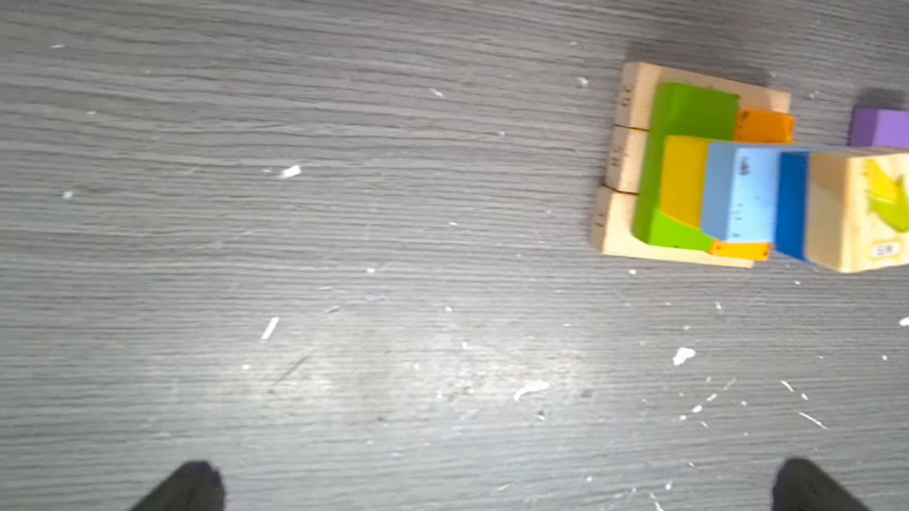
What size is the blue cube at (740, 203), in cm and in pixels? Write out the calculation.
Real size ~ 2.9 cm
Edges: (737, 242), (746, 144)
Apparent size = sqrt((746 - 737)**2 + (242 - 144)**2) = 98 px
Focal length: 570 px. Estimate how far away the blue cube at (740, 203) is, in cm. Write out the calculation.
Distance = focal length * real size / apparent size = 570 * 2.9 / 98 = 16.9 cm
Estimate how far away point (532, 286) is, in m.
0.24
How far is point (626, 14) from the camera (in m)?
0.24
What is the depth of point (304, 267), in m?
0.22
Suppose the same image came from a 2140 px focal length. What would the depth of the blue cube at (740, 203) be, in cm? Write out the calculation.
Distance = focal length * real size / apparent size = 2140 * 2.9 / 98 = 63.3 cm
